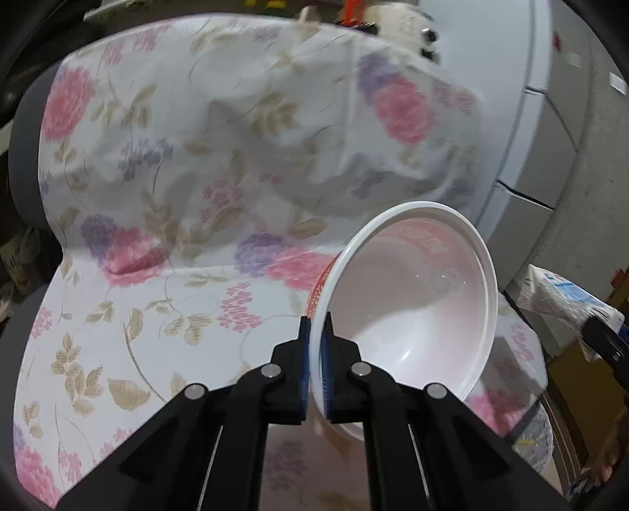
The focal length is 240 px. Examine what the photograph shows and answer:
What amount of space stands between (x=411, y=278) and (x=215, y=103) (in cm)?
26.3

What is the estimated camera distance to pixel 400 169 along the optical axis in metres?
0.333

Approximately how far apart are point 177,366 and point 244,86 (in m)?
0.299

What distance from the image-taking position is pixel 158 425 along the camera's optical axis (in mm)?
48

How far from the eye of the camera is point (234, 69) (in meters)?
0.196

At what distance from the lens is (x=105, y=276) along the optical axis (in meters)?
0.255

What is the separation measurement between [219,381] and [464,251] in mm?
218

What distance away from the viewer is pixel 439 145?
326mm

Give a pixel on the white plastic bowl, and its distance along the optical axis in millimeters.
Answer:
(413, 307), 171 millimeters

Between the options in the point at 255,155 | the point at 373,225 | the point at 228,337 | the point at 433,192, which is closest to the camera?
the point at 373,225

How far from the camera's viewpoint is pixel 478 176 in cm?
36.5

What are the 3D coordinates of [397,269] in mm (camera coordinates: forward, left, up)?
(162, -58, -3)

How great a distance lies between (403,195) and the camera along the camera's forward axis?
36.4cm

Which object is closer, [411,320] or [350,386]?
[350,386]

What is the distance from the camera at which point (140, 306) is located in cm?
23.2

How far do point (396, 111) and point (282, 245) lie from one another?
270mm

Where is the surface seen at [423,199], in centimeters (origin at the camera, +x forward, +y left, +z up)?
(37.7, -18.8, 11.3)

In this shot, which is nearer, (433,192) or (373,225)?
(373,225)
